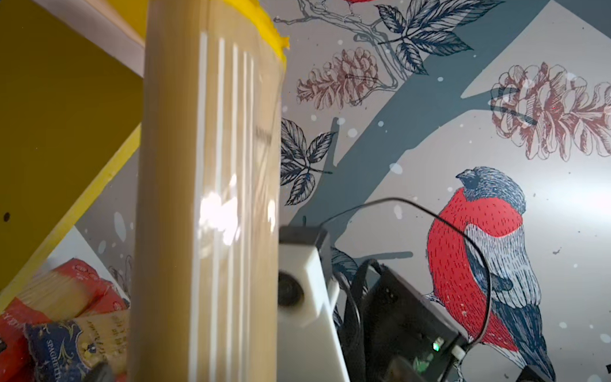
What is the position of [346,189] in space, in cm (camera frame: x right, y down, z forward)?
(7.4, -0.5, 78.5)

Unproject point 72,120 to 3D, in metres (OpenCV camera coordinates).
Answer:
(-0.150, -0.042, 0.228)

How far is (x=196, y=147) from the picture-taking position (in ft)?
0.273

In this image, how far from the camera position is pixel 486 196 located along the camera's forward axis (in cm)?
75.6

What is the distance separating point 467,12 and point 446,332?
668 mm

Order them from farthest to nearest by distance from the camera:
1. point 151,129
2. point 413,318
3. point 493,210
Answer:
point 493,210
point 413,318
point 151,129

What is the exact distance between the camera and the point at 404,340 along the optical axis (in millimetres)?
273

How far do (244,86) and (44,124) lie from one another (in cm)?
21.3

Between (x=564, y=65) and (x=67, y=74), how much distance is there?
0.803 m

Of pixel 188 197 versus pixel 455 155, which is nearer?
pixel 188 197

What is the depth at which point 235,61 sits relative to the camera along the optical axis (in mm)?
90

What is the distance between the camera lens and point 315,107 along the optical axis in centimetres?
79.7

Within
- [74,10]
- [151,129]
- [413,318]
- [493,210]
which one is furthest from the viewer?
[493,210]

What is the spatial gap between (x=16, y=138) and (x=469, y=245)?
716 millimetres

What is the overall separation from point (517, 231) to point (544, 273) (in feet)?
0.245

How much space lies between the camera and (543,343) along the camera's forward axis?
2.450 ft

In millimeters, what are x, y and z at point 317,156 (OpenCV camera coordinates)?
(20, -68, 794)

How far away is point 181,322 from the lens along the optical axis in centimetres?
8.1

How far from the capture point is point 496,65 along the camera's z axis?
755 mm

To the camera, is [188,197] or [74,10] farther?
[74,10]

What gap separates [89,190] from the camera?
0.217 m

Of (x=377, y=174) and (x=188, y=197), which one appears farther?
(x=377, y=174)

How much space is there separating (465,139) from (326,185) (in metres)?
0.263
